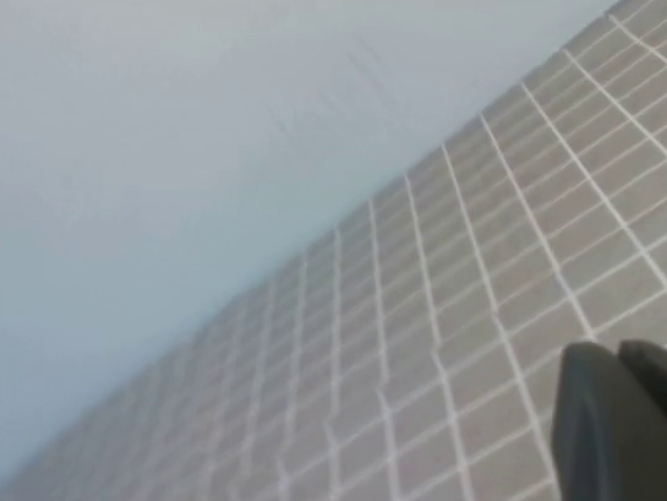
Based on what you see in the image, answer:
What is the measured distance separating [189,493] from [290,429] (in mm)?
121

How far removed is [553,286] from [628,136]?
159mm

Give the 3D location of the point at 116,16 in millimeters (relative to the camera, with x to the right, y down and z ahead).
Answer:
(-214, -231, 744)

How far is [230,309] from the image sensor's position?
94.4 cm

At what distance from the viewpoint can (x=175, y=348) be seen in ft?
3.159

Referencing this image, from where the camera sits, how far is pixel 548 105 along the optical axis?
723 millimetres

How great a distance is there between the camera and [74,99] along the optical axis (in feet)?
2.549

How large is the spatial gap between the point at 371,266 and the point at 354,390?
183 millimetres

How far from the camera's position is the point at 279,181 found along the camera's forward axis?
0.851m

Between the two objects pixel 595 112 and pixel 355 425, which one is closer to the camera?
pixel 355 425

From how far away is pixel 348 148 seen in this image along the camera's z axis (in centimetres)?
84.0

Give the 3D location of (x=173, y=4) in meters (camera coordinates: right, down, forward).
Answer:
(-0.159, -0.243, 0.745)

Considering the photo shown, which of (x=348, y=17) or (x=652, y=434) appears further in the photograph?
(x=348, y=17)

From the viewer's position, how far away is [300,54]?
78.3cm

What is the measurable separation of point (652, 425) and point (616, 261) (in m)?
0.405

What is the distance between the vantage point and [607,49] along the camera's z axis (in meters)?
0.728

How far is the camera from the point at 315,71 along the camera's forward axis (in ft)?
2.605

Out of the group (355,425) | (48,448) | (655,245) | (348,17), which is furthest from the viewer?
(48,448)

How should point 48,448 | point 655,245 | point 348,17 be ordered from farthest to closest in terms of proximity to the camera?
point 48,448 > point 348,17 > point 655,245

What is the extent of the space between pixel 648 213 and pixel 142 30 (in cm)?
51.6

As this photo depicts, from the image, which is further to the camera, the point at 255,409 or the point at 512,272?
the point at 255,409

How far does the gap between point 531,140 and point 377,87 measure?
19.5cm

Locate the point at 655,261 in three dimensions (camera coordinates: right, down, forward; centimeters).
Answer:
(19.1, 0.7, 44.4)
